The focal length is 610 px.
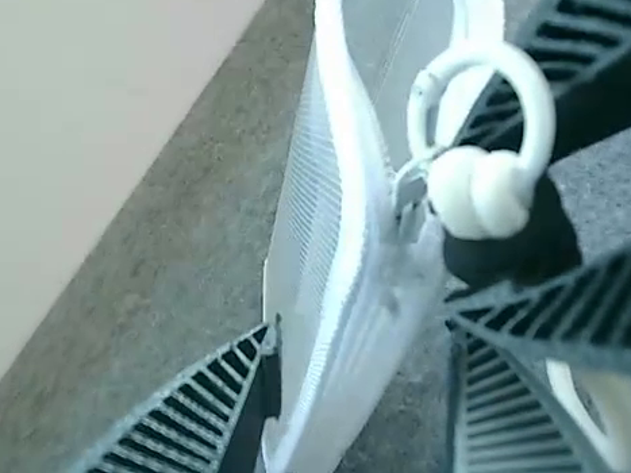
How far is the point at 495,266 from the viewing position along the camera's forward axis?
9.5 centimetres

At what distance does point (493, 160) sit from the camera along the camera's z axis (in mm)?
90

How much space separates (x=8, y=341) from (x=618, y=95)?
1.544 ft

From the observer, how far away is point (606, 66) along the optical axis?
83 mm

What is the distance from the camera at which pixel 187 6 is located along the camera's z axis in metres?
0.489

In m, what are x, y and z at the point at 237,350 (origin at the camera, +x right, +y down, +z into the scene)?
(-0.015, 0.022, 0.117)

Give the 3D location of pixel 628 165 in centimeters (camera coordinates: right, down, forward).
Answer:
(14.1, -3.2, 28.1)

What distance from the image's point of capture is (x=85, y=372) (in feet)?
1.324

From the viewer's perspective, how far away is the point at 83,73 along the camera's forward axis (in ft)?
1.470

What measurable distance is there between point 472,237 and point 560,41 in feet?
0.099

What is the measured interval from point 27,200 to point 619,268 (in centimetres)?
44.0

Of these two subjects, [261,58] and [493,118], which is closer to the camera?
[493,118]

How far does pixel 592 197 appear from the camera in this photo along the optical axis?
0.926ft

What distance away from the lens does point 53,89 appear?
1.431 feet

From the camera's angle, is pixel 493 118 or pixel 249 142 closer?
pixel 493 118

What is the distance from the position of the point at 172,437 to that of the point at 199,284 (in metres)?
0.303

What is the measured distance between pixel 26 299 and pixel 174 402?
0.408m

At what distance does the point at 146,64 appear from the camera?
47.9 cm

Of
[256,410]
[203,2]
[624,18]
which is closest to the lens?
[624,18]

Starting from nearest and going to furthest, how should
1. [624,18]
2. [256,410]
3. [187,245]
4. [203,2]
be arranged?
[624,18] < [256,410] < [187,245] < [203,2]

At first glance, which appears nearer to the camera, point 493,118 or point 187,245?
point 493,118

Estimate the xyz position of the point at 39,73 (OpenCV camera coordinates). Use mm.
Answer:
(-194, -115, 427)

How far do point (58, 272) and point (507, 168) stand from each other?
17.53 inches
